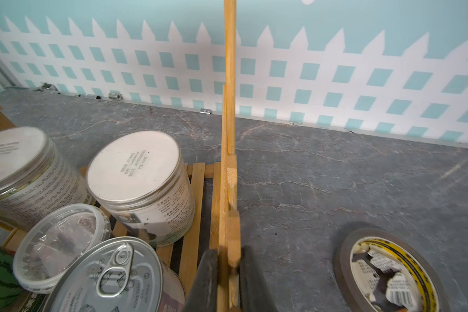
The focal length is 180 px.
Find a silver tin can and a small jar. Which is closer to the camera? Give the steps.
Silver tin can: pixel (118, 289), depth ≈ 12.5 cm
Small jar: pixel (136, 175), depth ≈ 16.6 cm
Compare the depths: 12.5 < 16.6
Closer to the camera: silver tin can
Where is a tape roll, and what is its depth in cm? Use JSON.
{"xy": [436, 311], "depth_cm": 18.2}
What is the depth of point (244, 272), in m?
0.07
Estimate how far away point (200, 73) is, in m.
0.41
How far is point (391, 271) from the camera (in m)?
0.21
